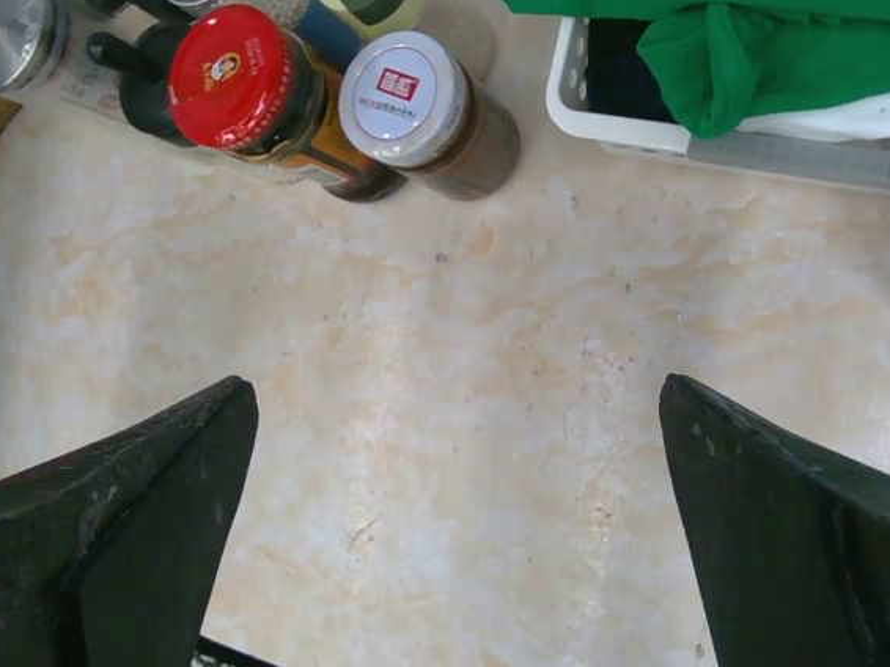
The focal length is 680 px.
the green cloth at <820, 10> side relative to gripper (left/right):
Right
the white basket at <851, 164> left/right of gripper:
Right
the red-lidded jar at <255, 92> lateral side relative to the gripper:
Left
side offset from the fingertips to the white-lidded jar at <426, 123>:
17 mm left
